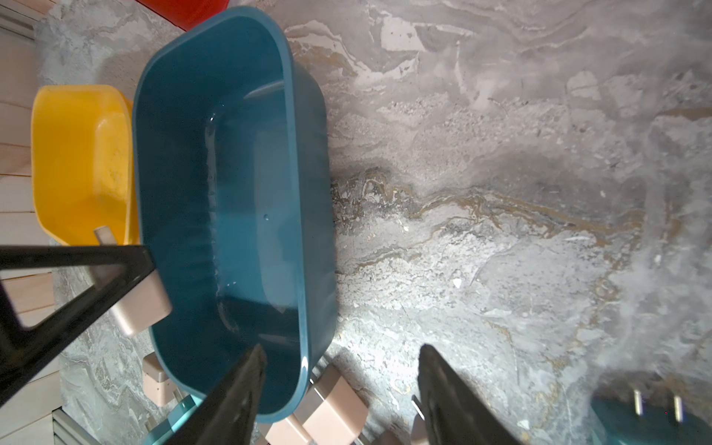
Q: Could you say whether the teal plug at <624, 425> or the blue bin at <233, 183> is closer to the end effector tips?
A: the teal plug
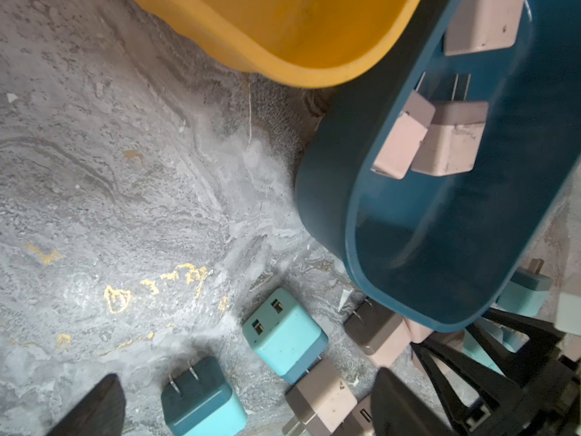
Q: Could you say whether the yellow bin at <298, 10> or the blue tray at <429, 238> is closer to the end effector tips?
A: the yellow bin
